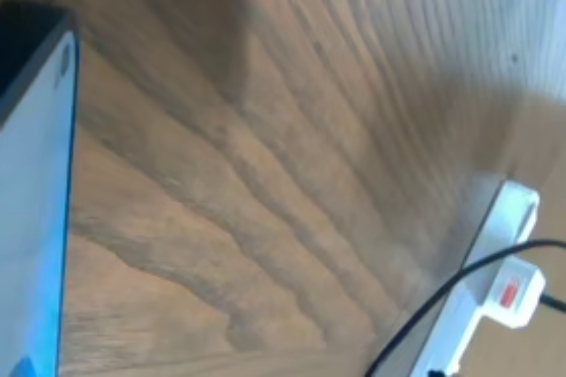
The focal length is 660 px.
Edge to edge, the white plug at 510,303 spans 37 mm.
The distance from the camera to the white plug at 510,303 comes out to 494 mm.
